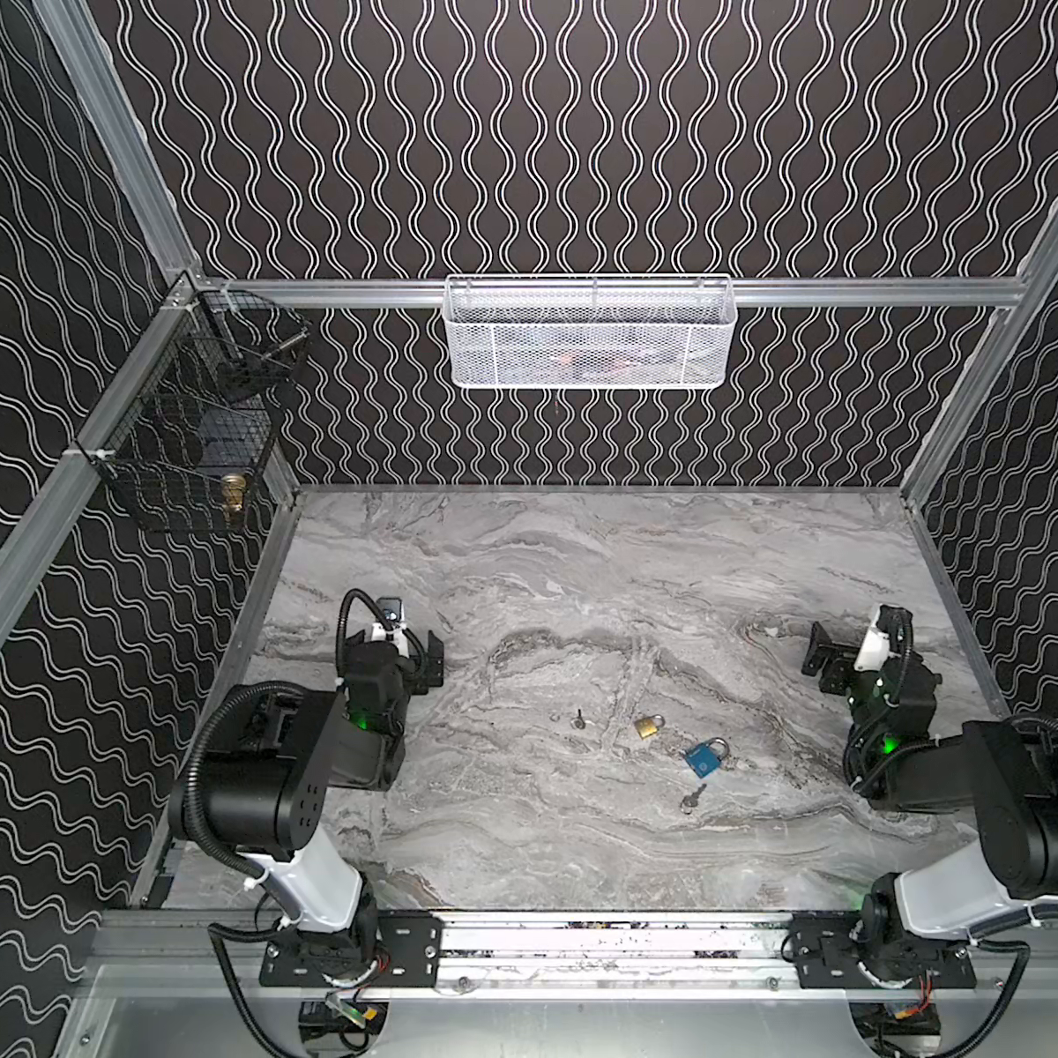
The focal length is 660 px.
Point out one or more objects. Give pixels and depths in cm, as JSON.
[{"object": "blue padlock", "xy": [707, 758], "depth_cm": 89.9}, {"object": "brass object in basket", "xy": [232, 483], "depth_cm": 82.2}]
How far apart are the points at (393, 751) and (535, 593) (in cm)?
40.0
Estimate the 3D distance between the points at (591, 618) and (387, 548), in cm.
37.8
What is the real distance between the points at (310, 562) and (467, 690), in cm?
37.5
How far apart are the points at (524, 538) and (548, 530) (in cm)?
4.6
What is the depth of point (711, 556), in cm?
112.3
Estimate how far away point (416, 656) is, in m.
0.832
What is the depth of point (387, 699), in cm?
76.4
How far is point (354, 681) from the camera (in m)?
0.731
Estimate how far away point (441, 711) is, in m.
0.951
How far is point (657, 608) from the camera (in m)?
1.061
